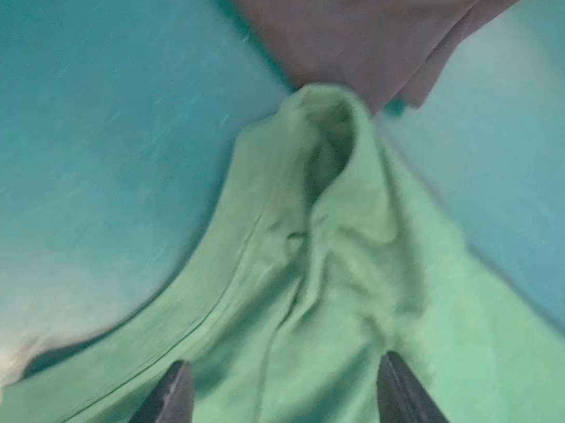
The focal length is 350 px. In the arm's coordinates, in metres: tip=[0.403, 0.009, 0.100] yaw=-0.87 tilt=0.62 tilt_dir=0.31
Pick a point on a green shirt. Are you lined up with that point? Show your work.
Green shirt: pixel (333, 270)
Going straight down, the gripper lands at: (232, 286)
Error right in the picture: about 0.056 m
Error up in the picture: about 0.005 m
Picture right, in the arm's axes = (cos(yaw), sin(yaw)) = (cos(-0.87), sin(-0.87)) = (0.645, -0.764)
Picture up, in the arm's axes = (-sin(yaw), cos(yaw)) = (0.764, 0.645)
Move = error right * picture right + error up * picture up = 0.056 * (0.645, -0.764) + 0.005 * (0.764, 0.645) = (0.040, -0.040) m
Goal = tip + move = (0.403, 0.009) + (0.040, -0.040) = (0.443, -0.031) m
Length of the move = sqrt(0.040^2 + (-0.040)^2) = 0.057 m
Lined up (within 0.02 m)? 0.057 >= 0.02, so no
